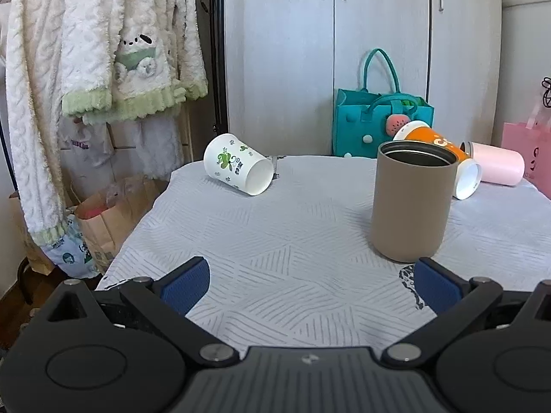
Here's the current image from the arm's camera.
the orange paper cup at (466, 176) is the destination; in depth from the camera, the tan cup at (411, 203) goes farther
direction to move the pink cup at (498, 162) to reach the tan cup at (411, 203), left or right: left
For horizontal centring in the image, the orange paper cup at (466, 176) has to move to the left.
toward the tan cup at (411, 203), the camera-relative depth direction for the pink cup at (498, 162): closer
